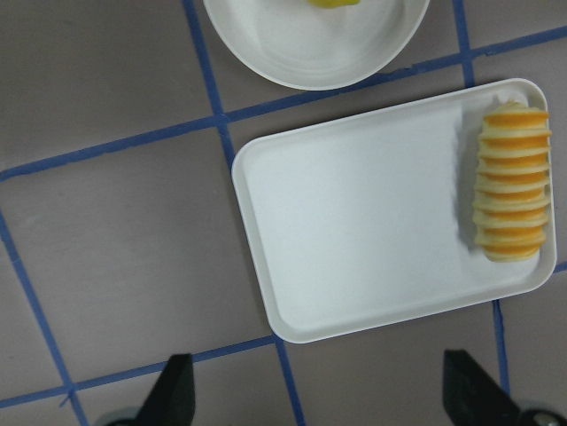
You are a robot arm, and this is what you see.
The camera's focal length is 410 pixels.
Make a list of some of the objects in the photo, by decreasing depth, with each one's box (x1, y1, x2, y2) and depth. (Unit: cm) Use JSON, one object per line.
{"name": "white rectangular tray", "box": [232, 79, 556, 343], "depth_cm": 42.3}
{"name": "orange and cream bread", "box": [473, 101, 551, 262], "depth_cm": 38.4}
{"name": "white round plate", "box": [204, 0, 429, 90], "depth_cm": 37.8}

